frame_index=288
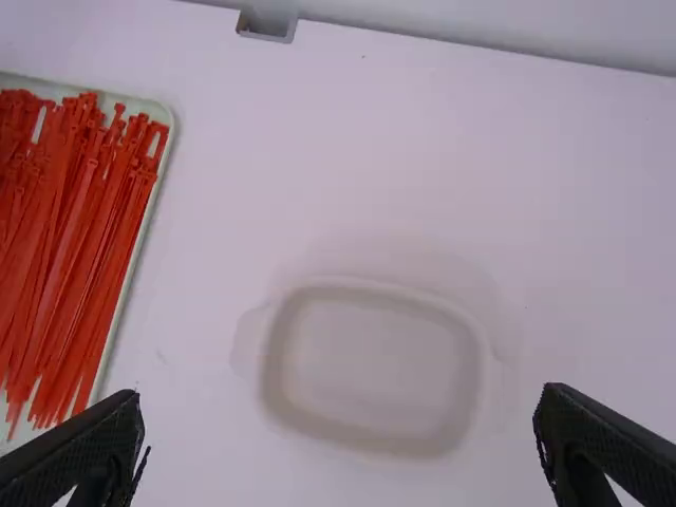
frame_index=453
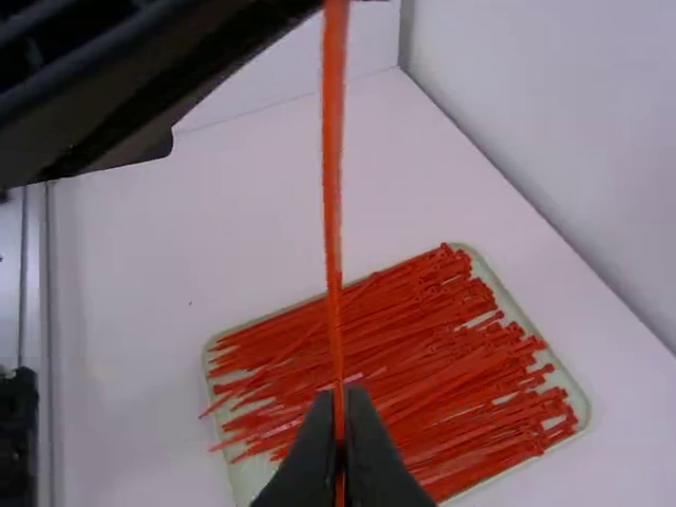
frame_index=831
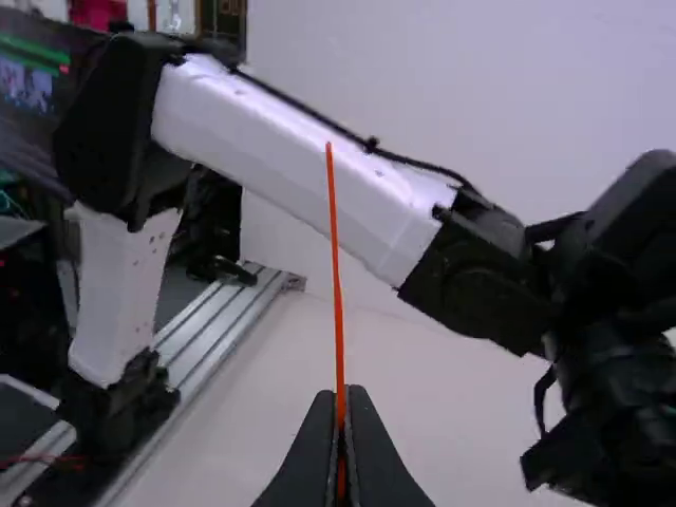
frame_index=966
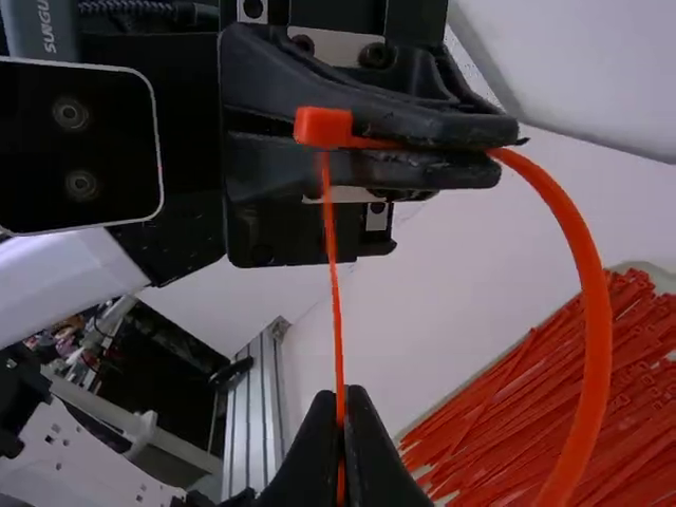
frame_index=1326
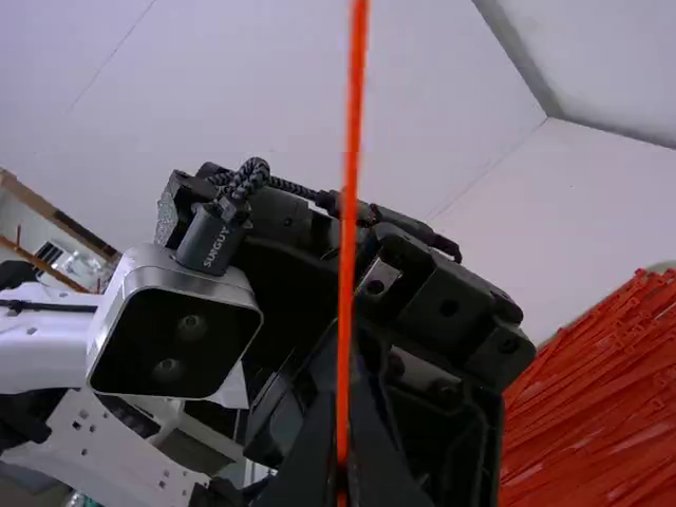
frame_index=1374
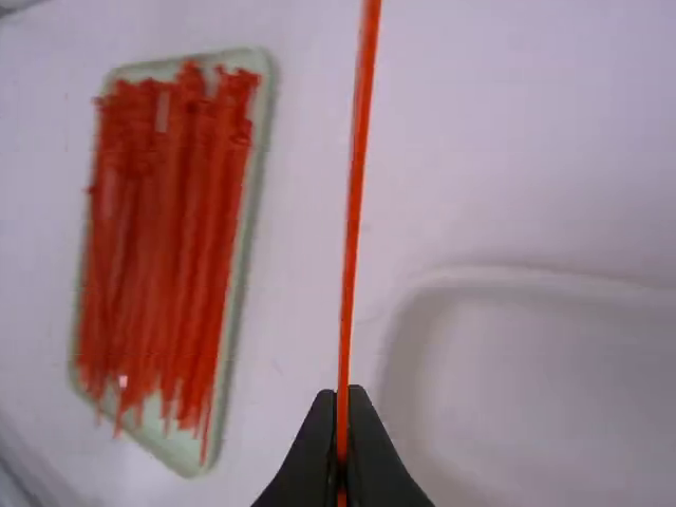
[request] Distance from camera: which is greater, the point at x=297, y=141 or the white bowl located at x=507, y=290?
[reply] point at x=297, y=141
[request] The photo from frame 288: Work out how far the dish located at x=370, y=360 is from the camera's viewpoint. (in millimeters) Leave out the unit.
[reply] 382
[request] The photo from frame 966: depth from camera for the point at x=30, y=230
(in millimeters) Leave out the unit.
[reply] 106
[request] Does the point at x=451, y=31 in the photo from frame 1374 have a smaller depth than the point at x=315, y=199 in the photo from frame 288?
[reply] yep
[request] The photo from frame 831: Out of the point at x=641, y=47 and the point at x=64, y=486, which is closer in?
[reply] point at x=64, y=486
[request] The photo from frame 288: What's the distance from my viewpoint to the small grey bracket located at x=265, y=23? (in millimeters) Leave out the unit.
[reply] 460
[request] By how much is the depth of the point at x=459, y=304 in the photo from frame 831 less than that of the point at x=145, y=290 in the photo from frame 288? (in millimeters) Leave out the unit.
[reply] 187
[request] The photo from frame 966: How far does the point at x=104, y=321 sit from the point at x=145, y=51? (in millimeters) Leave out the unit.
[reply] 2143
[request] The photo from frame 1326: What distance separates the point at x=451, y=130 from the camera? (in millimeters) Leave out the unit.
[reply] 771
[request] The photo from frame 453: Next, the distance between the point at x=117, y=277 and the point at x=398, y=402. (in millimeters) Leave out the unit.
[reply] 407
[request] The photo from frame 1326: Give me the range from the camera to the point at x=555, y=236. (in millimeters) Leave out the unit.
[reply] 583
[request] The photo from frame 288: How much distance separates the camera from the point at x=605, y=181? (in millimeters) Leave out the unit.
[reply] 403
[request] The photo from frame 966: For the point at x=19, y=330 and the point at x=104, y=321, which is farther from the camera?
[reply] point at x=104, y=321
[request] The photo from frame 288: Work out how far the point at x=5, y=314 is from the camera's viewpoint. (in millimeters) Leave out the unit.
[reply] 399
